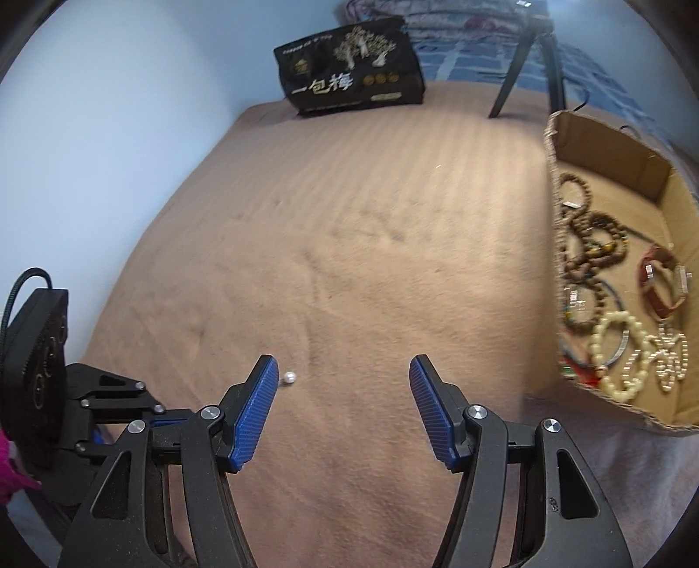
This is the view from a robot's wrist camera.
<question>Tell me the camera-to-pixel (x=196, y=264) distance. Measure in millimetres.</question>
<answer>Approx. 307 mm</answer>
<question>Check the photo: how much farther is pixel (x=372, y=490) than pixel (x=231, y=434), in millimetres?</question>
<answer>Approx. 66 mm</answer>
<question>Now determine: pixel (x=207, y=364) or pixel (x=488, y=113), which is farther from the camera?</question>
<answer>Pixel (x=488, y=113)</answer>
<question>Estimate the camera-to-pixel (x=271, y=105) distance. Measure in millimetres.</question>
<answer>Approx. 522 mm</answer>
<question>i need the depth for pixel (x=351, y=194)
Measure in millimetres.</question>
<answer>Approx. 267 mm</answer>
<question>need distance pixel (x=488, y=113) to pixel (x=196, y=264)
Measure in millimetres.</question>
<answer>Approx. 446 mm</answer>
